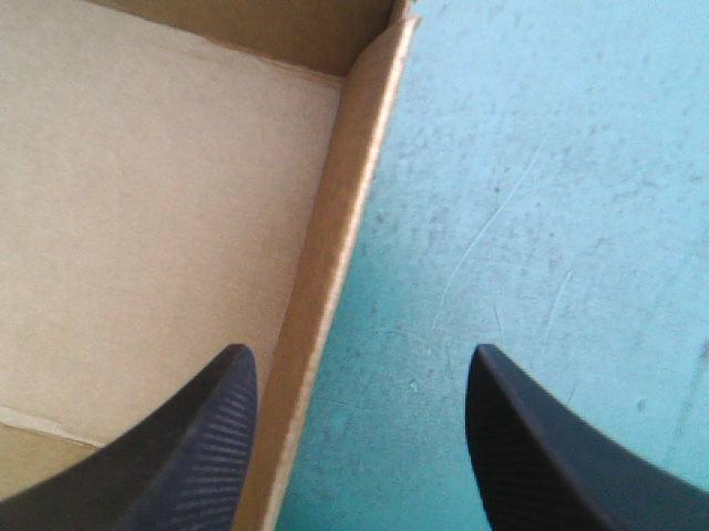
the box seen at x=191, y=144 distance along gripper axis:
11.8 cm.
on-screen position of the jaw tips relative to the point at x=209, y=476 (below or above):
Above.
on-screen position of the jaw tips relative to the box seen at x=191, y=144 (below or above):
Below.
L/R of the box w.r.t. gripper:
Left.
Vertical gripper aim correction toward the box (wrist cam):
Up.
